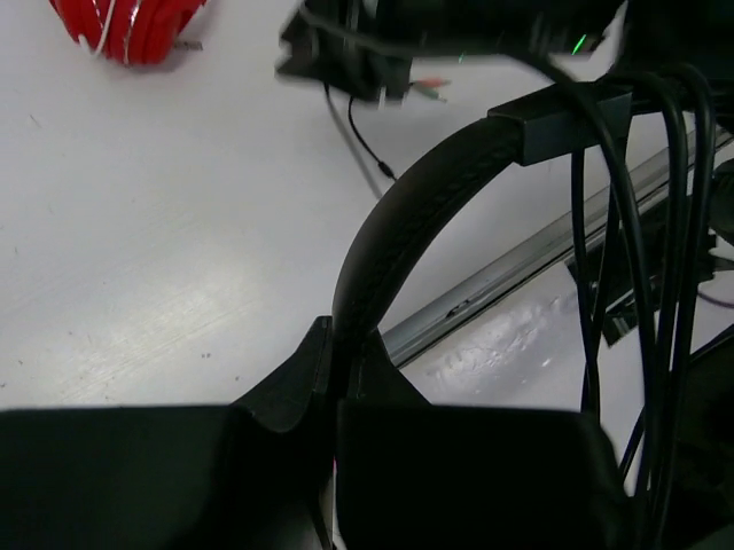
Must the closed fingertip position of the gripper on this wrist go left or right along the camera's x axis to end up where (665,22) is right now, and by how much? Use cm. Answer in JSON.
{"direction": "right", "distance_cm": 13.8}

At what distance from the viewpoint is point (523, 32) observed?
0.223 meters

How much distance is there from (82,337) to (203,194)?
0.189 m

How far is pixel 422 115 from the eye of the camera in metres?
0.540

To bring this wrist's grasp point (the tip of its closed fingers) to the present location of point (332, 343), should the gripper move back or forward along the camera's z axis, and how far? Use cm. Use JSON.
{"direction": "back", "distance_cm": 3.3}

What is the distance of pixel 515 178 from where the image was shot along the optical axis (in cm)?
56.0

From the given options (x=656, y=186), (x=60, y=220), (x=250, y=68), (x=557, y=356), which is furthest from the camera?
(x=656, y=186)

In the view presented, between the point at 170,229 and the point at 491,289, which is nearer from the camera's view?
the point at 170,229

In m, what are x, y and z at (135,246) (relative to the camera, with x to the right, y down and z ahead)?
(-0.240, -0.033, 0.464)

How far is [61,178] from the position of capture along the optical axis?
0.454 metres

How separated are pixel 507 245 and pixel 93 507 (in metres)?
0.559

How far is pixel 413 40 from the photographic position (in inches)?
9.30

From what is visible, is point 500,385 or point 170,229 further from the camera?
point 500,385

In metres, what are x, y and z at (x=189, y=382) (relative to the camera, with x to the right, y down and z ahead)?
(-0.185, 0.107, 0.467)

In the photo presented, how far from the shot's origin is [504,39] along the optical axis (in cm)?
22.7

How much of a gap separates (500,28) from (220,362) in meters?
0.397

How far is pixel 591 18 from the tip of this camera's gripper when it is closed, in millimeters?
194

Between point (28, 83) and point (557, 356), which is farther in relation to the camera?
point (557, 356)

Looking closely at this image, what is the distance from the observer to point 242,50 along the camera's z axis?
0.500 m

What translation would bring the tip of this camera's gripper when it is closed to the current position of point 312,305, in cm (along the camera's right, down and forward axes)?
(-5.4, 1.2, 34.9)

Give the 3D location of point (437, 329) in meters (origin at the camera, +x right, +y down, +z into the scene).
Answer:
(0.083, 0.059, 0.529)

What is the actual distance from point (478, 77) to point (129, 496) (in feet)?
2.006

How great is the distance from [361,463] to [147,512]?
15 millimetres

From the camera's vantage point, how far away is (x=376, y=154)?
20.65 inches

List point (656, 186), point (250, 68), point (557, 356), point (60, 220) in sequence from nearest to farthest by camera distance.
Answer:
1. point (60, 220)
2. point (250, 68)
3. point (557, 356)
4. point (656, 186)

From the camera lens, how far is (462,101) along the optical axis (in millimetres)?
552
